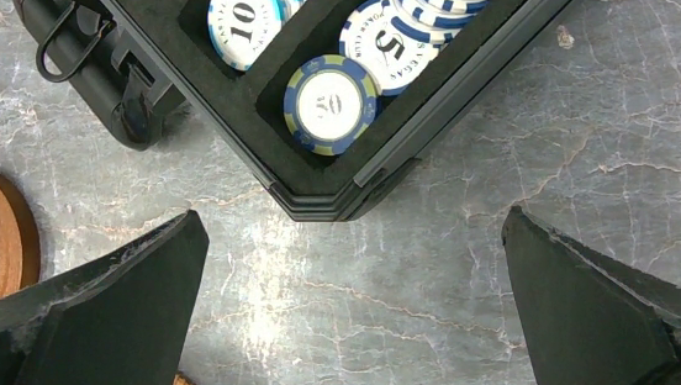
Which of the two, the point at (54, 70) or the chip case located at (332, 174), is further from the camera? the point at (54, 70)
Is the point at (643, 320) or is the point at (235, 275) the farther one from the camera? the point at (235, 275)
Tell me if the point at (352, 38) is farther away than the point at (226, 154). no
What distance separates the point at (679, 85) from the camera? approximately 20.7 centimeters
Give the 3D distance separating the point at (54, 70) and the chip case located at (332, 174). approximately 20.0 centimeters
